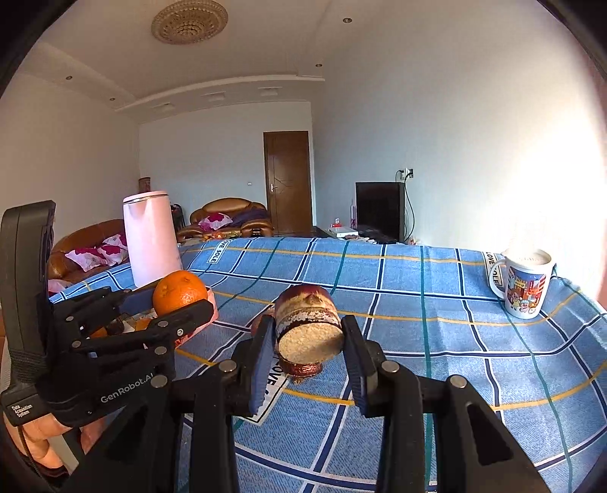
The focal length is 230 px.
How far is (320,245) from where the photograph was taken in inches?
19.27

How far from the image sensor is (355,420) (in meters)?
0.16

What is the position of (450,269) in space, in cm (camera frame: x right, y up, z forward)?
(26.4, -1.6, 37.0)

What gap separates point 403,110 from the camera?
56.24 inches

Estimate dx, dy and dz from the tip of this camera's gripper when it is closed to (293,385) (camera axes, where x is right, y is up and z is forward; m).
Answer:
(-0.014, -0.085, 0.077)

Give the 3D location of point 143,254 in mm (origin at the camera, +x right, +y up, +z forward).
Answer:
(-365, 15, 431)

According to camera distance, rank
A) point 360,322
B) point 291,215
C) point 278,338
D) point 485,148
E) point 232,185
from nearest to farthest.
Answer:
point 278,338 → point 360,322 → point 485,148 → point 232,185 → point 291,215

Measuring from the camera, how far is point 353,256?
450mm

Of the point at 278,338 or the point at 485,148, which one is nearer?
the point at 278,338

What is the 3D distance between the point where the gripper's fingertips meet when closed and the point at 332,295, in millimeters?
262

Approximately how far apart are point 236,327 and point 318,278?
0.18 meters

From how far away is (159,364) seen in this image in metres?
0.09

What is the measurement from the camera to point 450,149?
1.11m

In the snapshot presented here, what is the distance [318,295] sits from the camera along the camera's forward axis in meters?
0.11

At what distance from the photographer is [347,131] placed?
2.54 m

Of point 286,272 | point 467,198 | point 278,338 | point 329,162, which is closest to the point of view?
point 278,338

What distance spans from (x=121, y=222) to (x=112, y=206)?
424 mm

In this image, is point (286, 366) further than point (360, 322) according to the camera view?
No

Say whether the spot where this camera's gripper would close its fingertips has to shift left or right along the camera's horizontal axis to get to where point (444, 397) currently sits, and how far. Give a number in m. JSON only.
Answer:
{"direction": "right", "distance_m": 0.046}

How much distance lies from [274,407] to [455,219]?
1.45 m

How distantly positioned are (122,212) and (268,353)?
4.32m

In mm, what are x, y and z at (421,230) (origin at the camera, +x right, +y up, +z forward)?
(846, 227, 1556)

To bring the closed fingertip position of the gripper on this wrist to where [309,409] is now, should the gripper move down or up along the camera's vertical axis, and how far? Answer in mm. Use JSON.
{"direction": "down", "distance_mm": 95}

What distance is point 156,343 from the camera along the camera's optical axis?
0.11m

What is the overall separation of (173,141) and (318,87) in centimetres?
287.6

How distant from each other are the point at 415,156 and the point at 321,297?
5.747 feet

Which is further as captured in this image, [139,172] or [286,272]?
[139,172]
